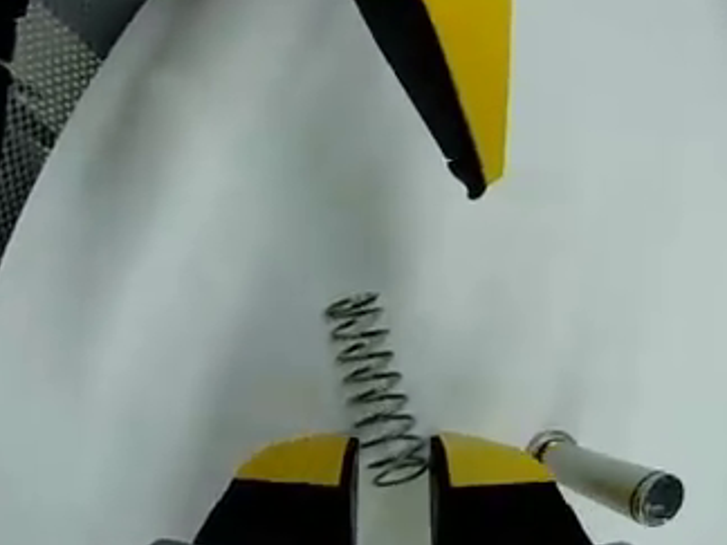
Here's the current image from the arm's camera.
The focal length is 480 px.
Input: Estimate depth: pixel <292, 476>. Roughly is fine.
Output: Roughly 0.09 m.
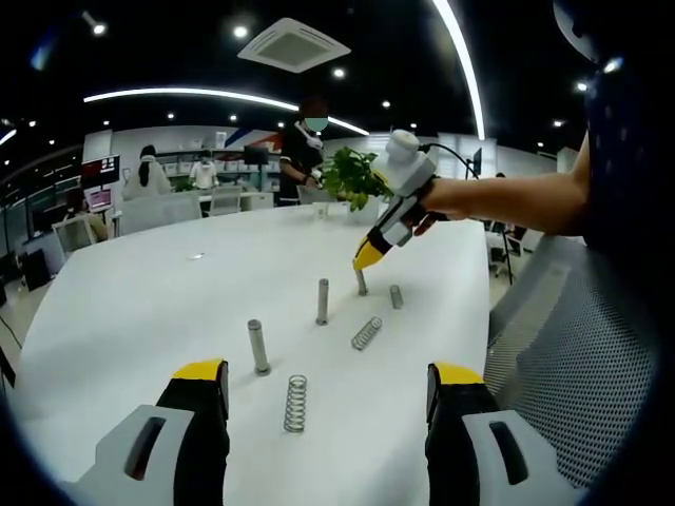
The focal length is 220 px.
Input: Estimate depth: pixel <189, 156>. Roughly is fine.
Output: Roughly 3.40 m.
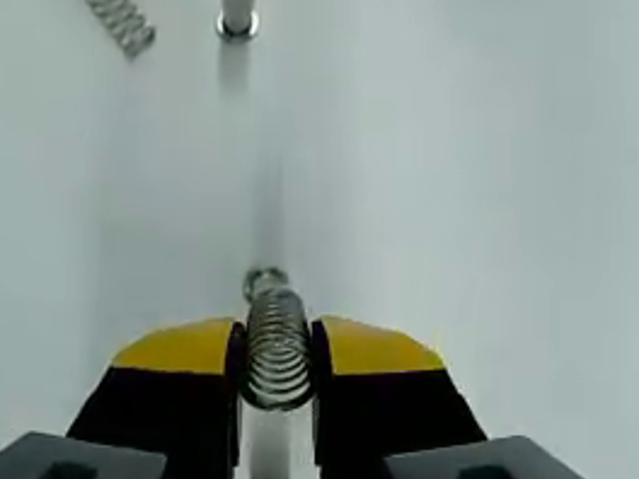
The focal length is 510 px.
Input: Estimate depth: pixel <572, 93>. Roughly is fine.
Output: Roughly 0.22 m.
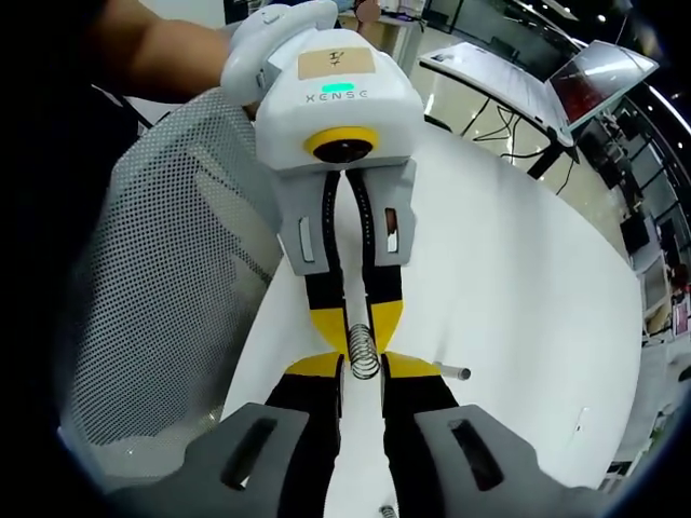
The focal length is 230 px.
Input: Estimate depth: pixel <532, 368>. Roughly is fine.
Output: Roughly 0.22 m.
